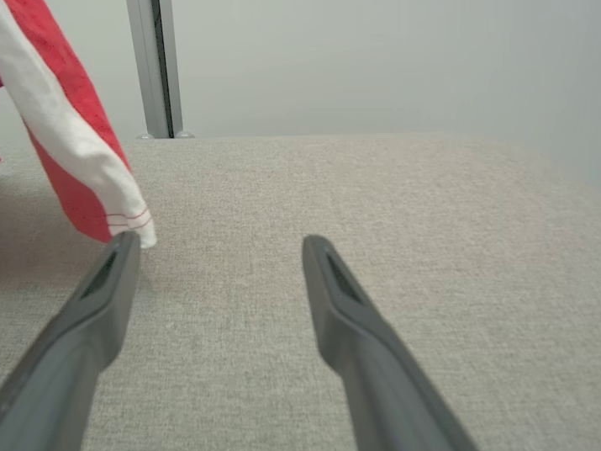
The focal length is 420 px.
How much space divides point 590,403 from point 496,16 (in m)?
0.619

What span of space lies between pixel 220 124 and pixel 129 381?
0.589 meters

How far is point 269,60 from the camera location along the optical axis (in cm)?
65.6

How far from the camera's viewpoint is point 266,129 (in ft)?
2.368

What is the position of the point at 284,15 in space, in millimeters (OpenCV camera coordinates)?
(-24, -317, 622)

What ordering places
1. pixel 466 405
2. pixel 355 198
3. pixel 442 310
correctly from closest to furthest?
1. pixel 466 405
2. pixel 442 310
3. pixel 355 198

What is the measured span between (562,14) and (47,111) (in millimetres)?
756

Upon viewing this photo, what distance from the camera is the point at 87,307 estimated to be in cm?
7.6

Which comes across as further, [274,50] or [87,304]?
[274,50]

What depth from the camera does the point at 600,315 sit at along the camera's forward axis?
0.812 ft

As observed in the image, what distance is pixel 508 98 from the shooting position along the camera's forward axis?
730 millimetres

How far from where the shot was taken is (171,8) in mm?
593

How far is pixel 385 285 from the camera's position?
0.810 ft

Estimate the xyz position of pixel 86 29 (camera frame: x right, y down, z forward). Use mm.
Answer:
(-327, -305, 585)

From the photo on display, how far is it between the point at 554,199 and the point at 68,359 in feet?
1.216

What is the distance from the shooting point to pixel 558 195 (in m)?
0.357

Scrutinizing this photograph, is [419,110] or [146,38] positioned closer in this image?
[146,38]

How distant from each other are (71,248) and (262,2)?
0.511 meters

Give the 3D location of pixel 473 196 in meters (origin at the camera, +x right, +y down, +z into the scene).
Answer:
(0.129, -0.022, 0.338)

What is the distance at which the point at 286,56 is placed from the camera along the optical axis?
65.7 cm

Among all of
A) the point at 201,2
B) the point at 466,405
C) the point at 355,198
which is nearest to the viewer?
the point at 466,405

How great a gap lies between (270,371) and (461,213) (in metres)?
0.194

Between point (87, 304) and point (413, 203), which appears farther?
point (413, 203)
